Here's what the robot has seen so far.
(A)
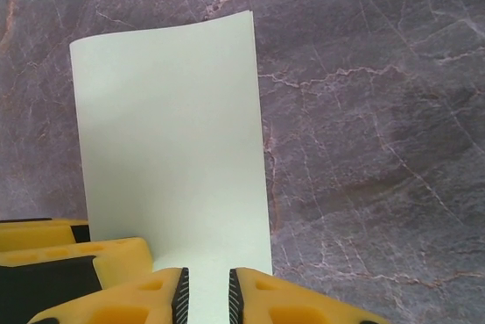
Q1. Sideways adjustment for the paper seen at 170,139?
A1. Left 18 millimeters

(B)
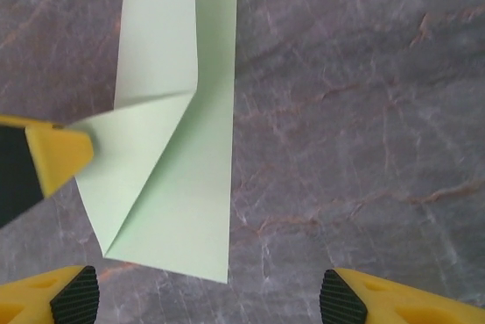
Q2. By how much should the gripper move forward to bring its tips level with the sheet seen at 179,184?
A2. 107 millimeters

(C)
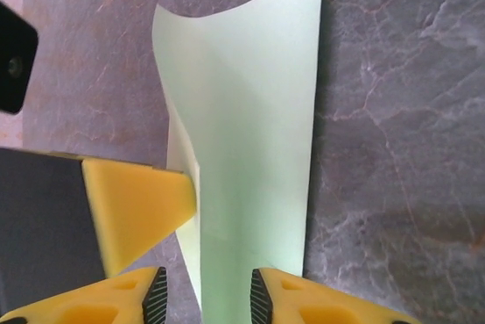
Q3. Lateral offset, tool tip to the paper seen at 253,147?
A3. Right 17 millimeters

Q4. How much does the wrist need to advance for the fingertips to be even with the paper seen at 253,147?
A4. 50 millimeters

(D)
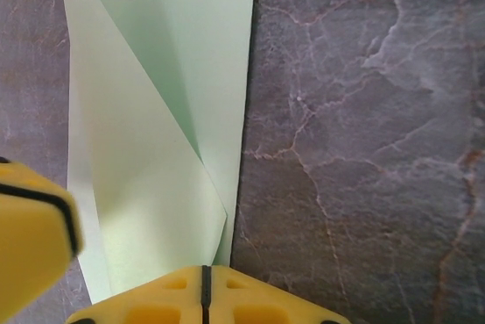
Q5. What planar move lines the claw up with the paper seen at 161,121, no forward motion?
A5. Left 14 millimeters; up 37 millimeters

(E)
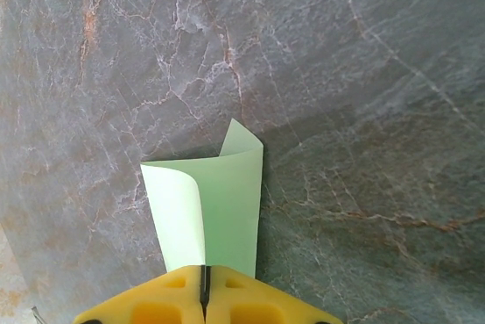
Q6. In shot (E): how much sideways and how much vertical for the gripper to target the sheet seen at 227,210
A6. Right 6 millimeters; up 6 millimeters

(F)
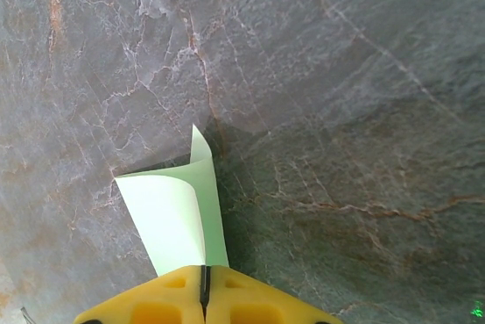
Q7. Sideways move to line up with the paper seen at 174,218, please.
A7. Left 13 millimeters

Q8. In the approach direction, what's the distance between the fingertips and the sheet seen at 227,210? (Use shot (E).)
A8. 26 millimeters

